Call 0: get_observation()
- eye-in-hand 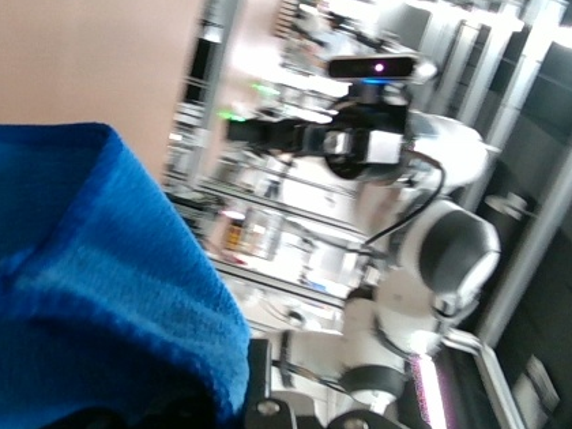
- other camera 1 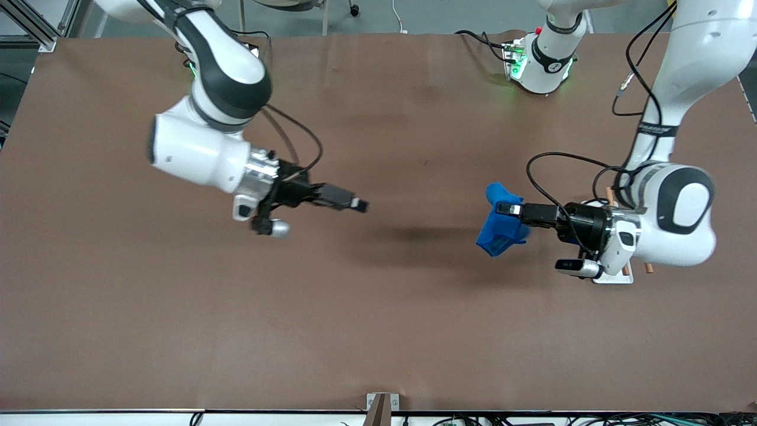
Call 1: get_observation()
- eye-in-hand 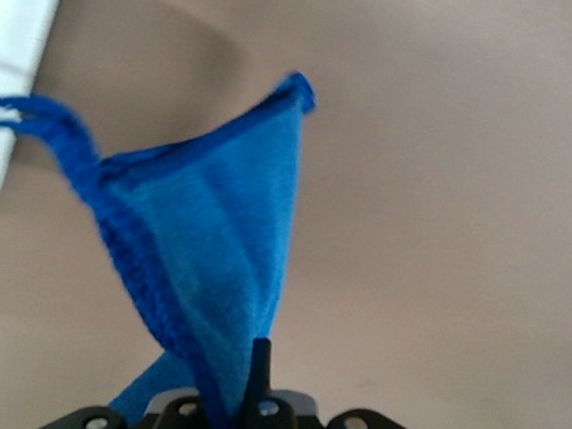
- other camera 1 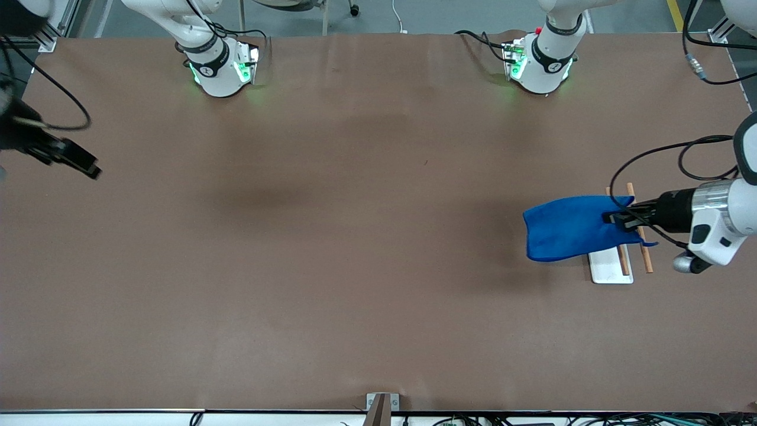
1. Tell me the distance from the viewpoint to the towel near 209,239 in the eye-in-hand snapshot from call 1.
Close to 16.8 centimeters.
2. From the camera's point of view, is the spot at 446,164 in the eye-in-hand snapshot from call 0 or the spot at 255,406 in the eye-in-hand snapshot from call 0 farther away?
The spot at 446,164 in the eye-in-hand snapshot from call 0 is the farther one.
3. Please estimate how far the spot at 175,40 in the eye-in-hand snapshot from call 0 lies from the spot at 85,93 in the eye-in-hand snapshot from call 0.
That's roughly 49.5 centimeters.
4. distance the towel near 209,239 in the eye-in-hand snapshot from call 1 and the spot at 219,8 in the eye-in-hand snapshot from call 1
Just about 26.4 centimeters.
